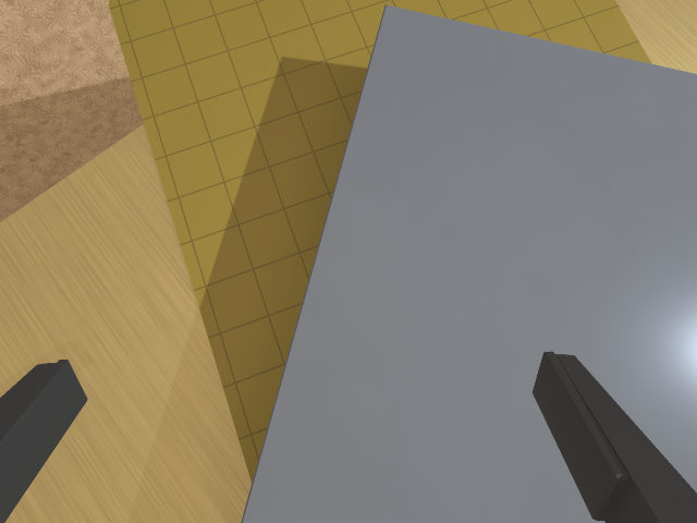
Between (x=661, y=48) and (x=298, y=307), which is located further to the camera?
(x=661, y=48)

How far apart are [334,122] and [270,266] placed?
9.1 cm

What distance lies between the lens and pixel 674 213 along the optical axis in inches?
7.12

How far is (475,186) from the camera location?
183 millimetres

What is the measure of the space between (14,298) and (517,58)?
0.927 ft

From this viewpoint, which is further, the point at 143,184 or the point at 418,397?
the point at 143,184

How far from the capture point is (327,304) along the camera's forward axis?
172 millimetres

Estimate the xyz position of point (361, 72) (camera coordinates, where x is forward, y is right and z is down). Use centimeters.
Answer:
(24.9, 0.7, -11.2)

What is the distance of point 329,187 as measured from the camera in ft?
0.769

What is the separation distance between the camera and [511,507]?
6.20 inches

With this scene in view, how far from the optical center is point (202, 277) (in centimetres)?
22.4

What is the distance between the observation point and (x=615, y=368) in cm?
16.8

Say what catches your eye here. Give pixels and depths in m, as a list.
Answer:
- box [485, 275]: 0.175 m

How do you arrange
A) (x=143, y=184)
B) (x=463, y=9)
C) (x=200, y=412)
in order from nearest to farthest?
(x=200, y=412)
(x=143, y=184)
(x=463, y=9)

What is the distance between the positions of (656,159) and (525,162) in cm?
5.8

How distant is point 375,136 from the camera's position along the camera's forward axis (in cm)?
18.7

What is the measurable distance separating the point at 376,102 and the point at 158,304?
0.152 m

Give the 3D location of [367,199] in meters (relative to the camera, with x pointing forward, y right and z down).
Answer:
(0.181, 0.008, -0.027)
